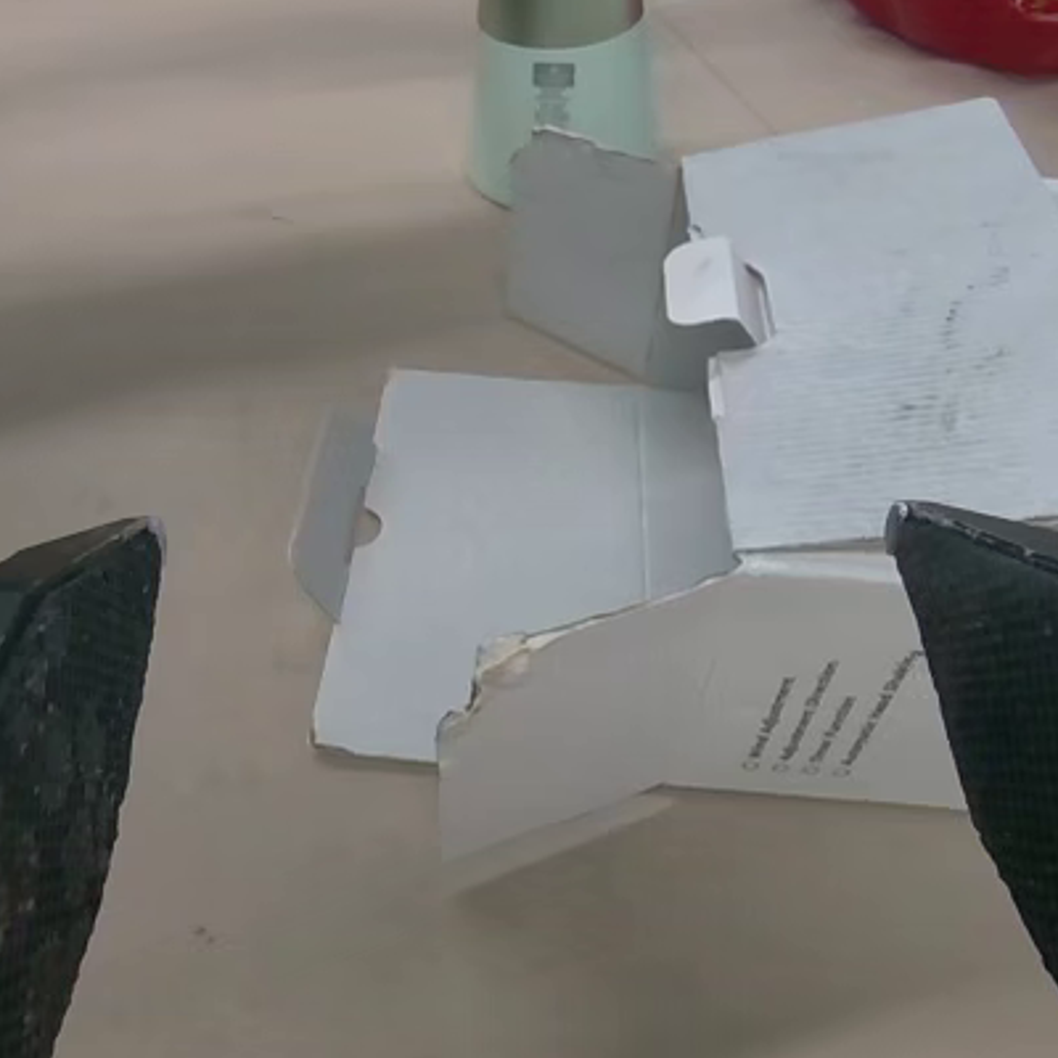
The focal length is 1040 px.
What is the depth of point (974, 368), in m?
0.211
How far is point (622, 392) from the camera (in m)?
0.348
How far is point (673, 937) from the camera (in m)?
0.221
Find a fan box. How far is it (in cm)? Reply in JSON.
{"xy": [514, 509], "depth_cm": 31.1}
